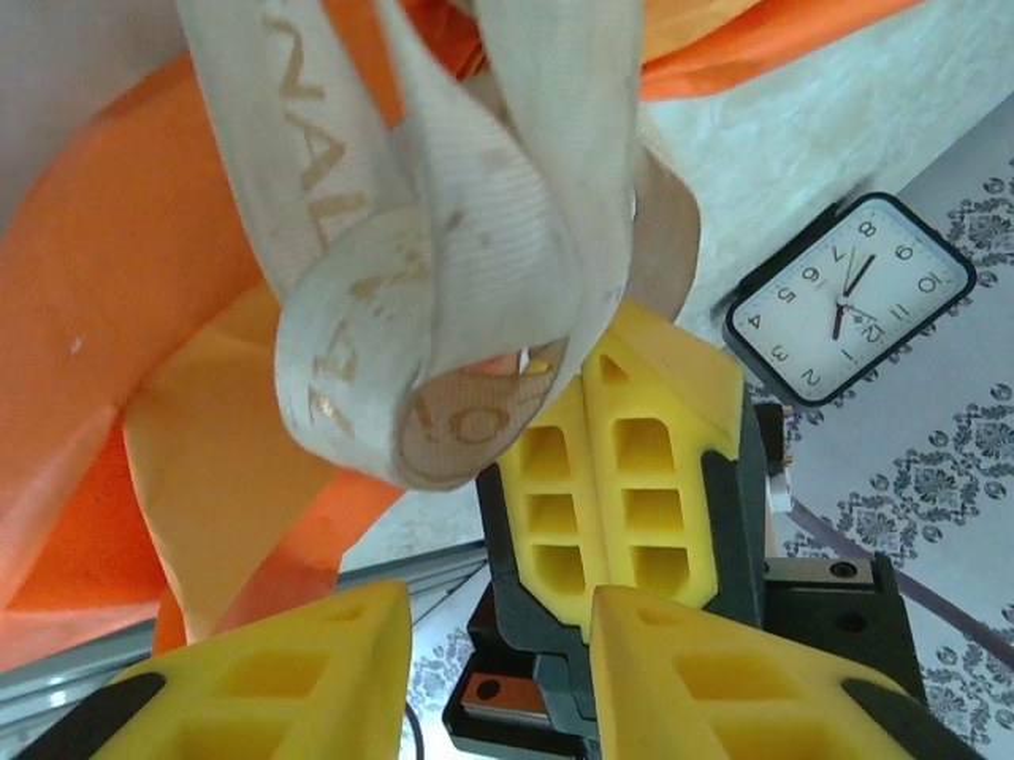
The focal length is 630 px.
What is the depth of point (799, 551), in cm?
56.6
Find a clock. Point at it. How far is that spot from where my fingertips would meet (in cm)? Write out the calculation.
Where the fingertips would meet: at (501, 612), depth ≈ 9.4 cm
Clock: at (867, 276), depth ≈ 43.4 cm
Forward = object depth - fingertip depth = 43.4 - 9.4 = 34.0 cm
Right of the fingertips ≈ 26.0 cm
Down from the fingertips ≈ -11.1 cm
Total distance = √(forward² + right² + down²) = √(34.0² + 26.0² + (-11.1)²) = 44.2 cm
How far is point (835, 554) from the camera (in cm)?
55.1
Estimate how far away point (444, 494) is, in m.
0.429
